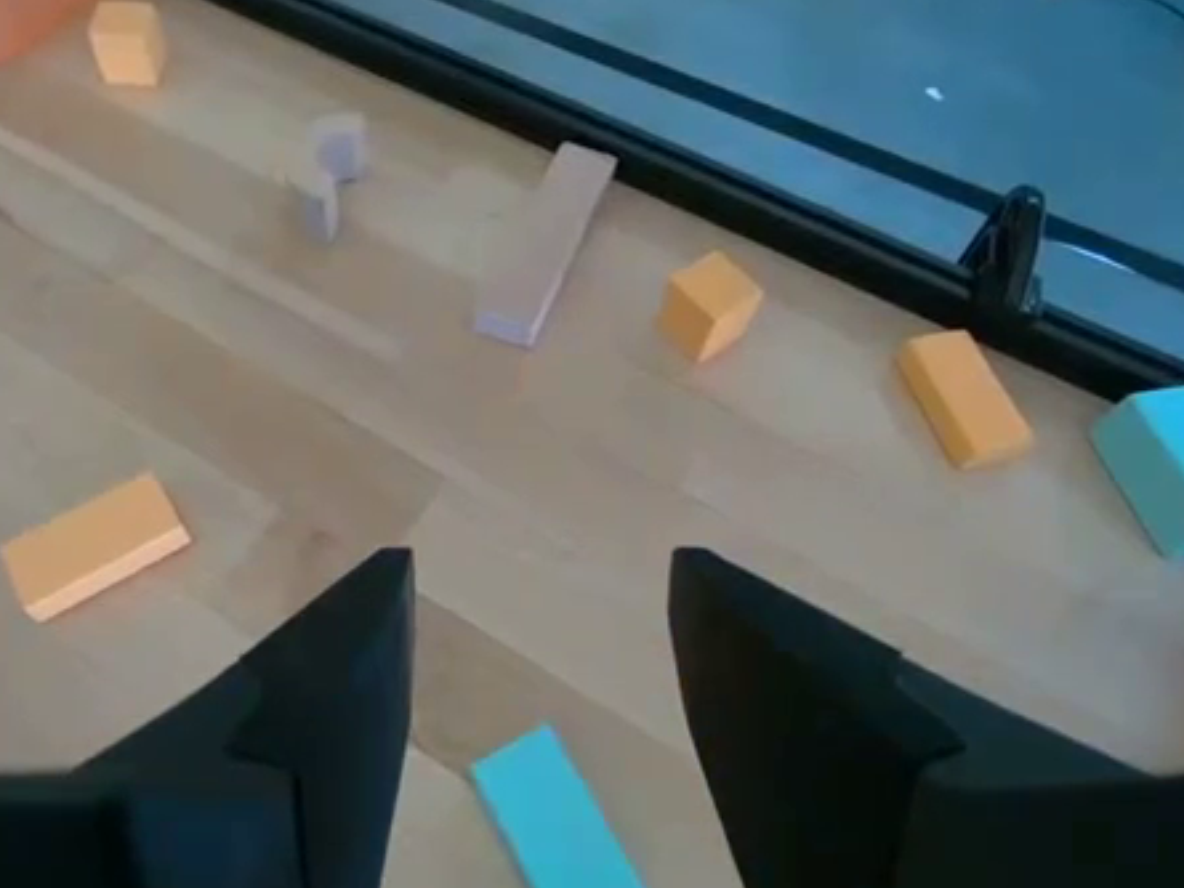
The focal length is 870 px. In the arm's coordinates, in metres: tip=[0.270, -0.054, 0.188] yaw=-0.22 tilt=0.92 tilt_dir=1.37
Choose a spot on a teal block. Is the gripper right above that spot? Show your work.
Teal block: at (557, 822)
Spot straight below the gripper: (515, 830)
Offset right in the picture ≈ 0.013 m
Offset up in the picture ≈ 0.003 m
Picture right, in the arm's axes = (cos(yaw), sin(yaw)) = (cos(-0.22), sin(-0.22)) = (0.976, -0.218)
Picture up, in the arm's axes = (-sin(yaw), cos(yaw)) = (0.218, 0.976)
Move = offset right × picture right + offset up × picture up = 0.013 × (0.976, -0.218) + 0.003 × (0.218, 0.976) = (0.013, 0.000) m
Target = tip + move = (0.270, -0.054) + (0.013, 0.000) = (0.283, -0.054) m
Distance to move = √(0.013² + 0.000²) = 0.013 m
Lined up (within 0.02 m)? 0.013 < 0.02, so yes
